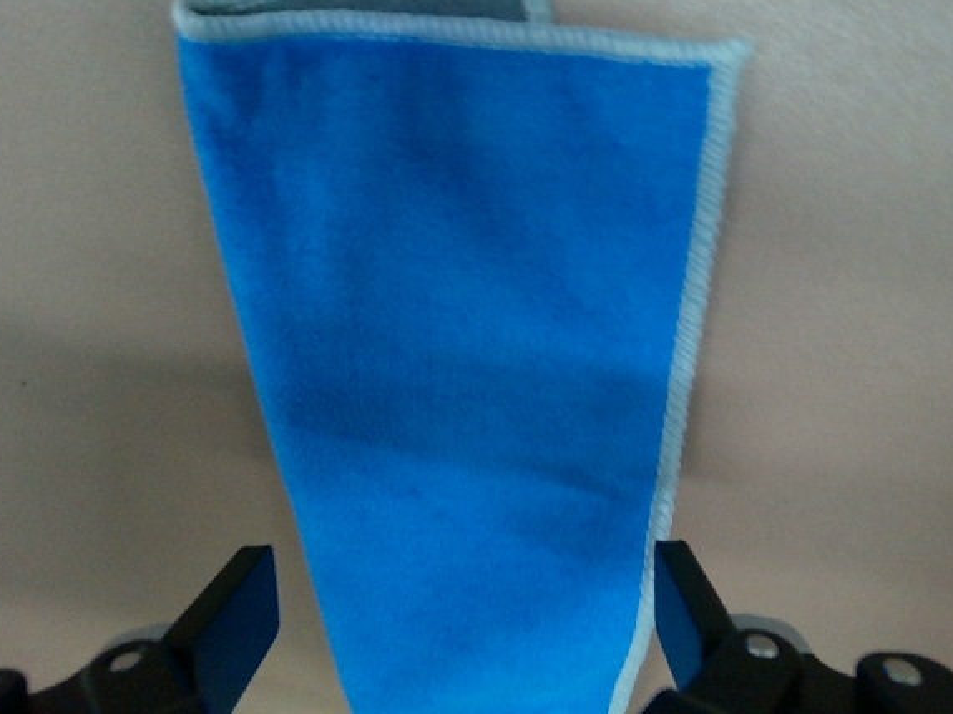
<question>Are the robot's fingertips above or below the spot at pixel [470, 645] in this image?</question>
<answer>above</answer>
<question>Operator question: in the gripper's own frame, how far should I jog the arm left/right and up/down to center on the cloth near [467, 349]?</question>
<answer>left by 1 millimetre / up by 49 millimetres</answer>
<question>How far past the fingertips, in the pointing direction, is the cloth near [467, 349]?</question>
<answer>22 millimetres</answer>
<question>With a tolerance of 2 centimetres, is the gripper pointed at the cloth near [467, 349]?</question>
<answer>nope</answer>
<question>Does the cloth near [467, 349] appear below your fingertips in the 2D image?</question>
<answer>nope</answer>
